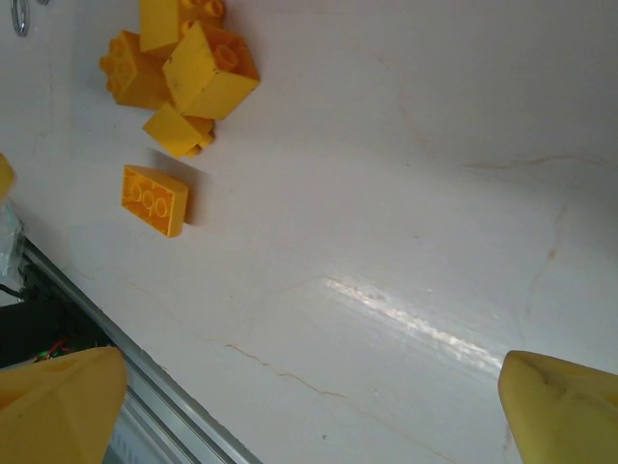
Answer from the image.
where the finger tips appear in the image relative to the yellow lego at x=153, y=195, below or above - below
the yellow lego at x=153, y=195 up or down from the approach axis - down
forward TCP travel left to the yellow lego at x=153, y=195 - 170 mm
